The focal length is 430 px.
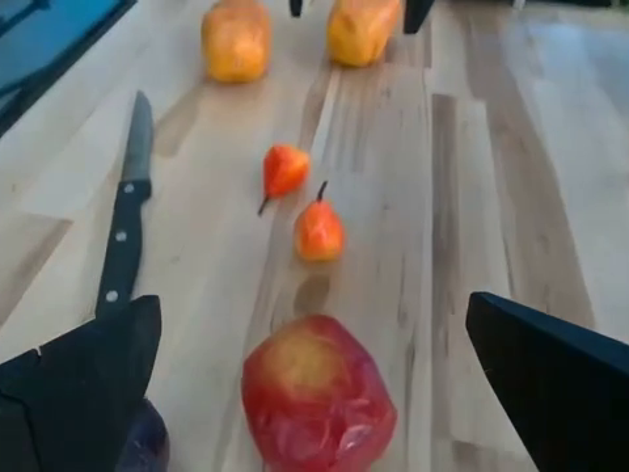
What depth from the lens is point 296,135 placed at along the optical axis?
32.3cm

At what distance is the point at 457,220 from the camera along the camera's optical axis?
281mm

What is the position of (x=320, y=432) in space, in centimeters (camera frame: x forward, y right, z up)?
(14.2, 0.2, -6.6)

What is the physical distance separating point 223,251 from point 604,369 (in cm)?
20.6

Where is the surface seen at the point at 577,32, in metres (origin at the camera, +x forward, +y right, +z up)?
(0.465, 0.276, 0.215)

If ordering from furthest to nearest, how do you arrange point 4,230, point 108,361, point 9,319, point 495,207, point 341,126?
point 341,126 > point 495,207 > point 4,230 > point 9,319 > point 108,361

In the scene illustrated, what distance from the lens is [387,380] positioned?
21.1 centimetres

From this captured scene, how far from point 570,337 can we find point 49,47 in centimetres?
46.0

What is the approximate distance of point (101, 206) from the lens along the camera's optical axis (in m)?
0.264

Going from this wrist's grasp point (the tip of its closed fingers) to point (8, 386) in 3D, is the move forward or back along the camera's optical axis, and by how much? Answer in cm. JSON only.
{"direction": "back", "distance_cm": 5.2}

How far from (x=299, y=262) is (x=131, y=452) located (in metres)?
0.135

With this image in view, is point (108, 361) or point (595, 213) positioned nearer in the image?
point (108, 361)

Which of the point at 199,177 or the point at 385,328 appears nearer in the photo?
the point at 385,328

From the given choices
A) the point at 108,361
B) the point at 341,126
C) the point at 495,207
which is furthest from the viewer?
the point at 341,126

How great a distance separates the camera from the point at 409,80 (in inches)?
15.09

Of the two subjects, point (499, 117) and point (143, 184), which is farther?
point (499, 117)

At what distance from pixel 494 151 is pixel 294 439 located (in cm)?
27.1

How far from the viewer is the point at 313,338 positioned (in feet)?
0.528

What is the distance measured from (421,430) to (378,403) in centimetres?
5.8

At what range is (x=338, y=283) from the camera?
0.243 metres

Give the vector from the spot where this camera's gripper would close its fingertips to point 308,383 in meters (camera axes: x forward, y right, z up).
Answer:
(0.038, -0.004, -0.033)

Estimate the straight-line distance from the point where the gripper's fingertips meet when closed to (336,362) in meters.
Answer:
0.053

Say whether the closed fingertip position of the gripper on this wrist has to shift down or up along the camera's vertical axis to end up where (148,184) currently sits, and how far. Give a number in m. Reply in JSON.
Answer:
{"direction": "up", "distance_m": 0.053}

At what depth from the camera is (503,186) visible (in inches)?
12.01

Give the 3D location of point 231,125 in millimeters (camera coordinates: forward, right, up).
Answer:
(326, -65, 86)

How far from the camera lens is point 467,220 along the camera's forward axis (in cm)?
28.2

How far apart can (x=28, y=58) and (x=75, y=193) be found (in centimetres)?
18.9
